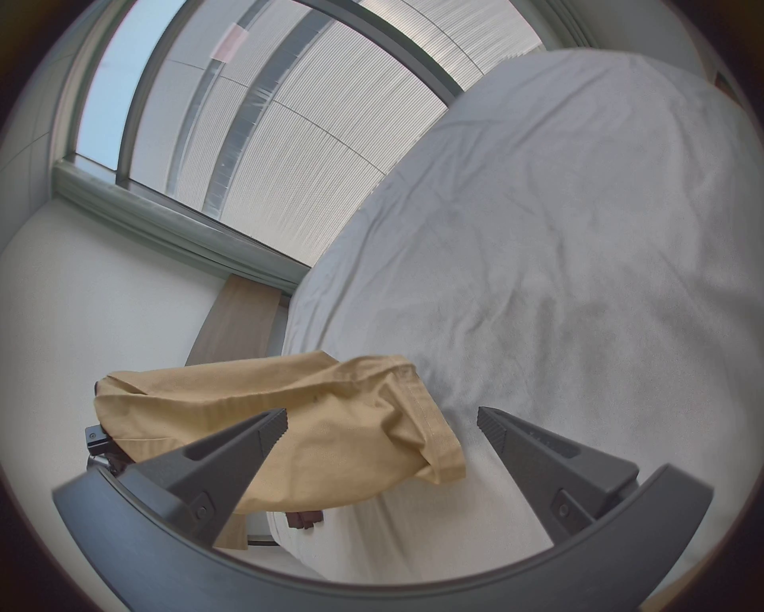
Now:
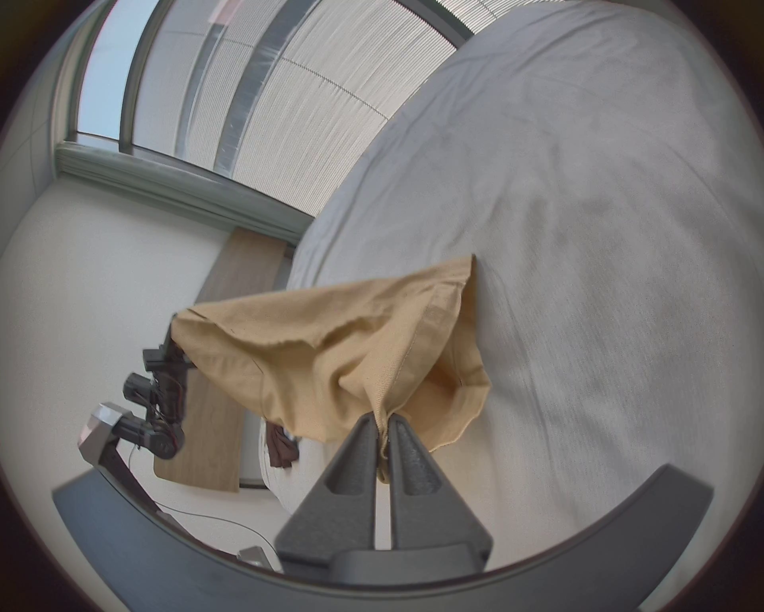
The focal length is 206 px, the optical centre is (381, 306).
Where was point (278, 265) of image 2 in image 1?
[274, 315]
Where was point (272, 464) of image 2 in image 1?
[291, 525]
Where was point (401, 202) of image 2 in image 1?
[414, 276]
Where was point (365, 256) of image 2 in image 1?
[381, 325]
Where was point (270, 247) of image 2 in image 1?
[266, 296]
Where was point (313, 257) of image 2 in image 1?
[314, 313]
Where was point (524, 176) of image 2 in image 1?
[534, 272]
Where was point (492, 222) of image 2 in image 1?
[508, 313]
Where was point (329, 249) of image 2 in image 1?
[334, 308]
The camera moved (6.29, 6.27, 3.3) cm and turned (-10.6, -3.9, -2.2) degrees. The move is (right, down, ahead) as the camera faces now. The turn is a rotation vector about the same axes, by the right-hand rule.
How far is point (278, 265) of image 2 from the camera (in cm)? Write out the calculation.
Same point in image 1: (274, 315)
Lens distortion: too large to triangulate
Depth: about 124.6 cm
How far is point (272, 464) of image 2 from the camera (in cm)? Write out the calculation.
Same point in image 1: (291, 525)
Lens distortion: too large to triangulate
Depth: about 44.7 cm
